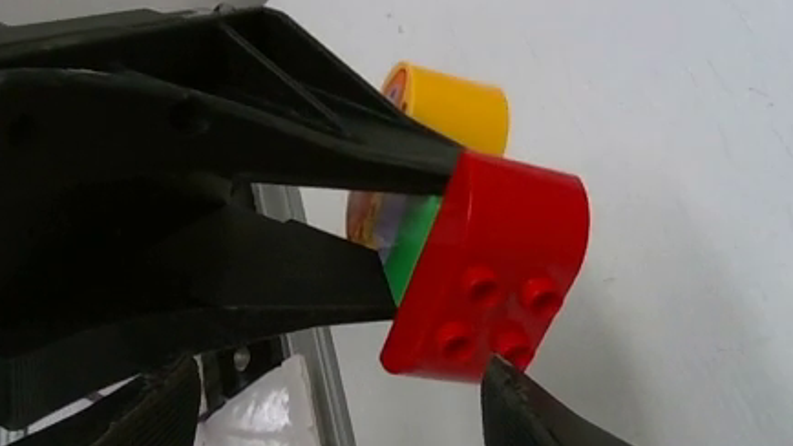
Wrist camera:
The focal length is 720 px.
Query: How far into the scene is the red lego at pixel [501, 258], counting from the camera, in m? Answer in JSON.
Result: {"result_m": 0.161}
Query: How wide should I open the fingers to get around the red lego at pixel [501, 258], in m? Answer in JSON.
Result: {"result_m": 0.035}
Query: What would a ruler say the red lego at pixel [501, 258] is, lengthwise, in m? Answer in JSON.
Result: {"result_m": 0.056}
